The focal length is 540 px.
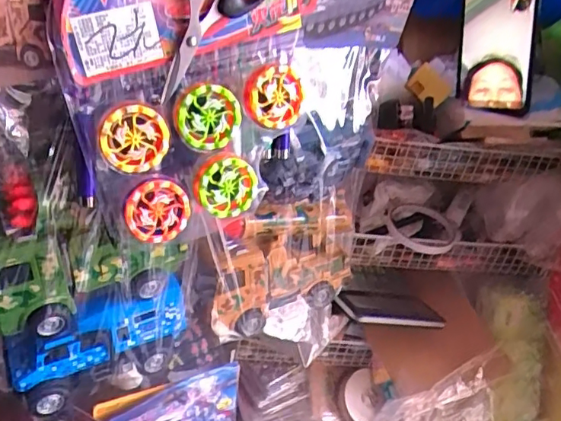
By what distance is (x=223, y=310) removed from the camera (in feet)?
1.588

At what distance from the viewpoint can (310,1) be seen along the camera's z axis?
0.377 m

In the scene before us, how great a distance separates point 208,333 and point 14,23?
352 mm

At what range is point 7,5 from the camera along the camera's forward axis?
0.915 ft

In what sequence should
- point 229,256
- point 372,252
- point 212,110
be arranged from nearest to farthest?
point 212,110 < point 229,256 < point 372,252

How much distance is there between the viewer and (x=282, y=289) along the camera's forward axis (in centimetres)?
50.4

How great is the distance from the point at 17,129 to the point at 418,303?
0.494 m

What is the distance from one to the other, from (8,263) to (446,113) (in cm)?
46.4

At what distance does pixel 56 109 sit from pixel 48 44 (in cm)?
7.7

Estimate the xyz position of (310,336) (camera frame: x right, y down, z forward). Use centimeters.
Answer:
(3.3, 14.1, 60.5)

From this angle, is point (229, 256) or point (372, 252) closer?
point (229, 256)

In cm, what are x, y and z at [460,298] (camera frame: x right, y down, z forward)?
(23.4, 11.3, 70.4)

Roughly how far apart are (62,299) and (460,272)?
48.6cm

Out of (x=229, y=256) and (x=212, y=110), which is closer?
(x=212, y=110)

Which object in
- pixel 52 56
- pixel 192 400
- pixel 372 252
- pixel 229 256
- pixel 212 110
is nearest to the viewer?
pixel 52 56

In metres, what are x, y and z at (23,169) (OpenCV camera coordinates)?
(-0.170, -0.027, 0.353)

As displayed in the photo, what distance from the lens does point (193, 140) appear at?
347 millimetres

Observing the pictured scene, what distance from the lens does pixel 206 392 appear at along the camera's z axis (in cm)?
55.5

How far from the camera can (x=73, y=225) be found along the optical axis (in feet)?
1.186

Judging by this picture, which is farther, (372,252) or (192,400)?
(372,252)

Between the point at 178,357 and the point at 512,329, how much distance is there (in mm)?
402

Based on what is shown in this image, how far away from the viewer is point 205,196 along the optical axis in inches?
14.16

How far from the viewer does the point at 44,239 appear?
0.353 metres
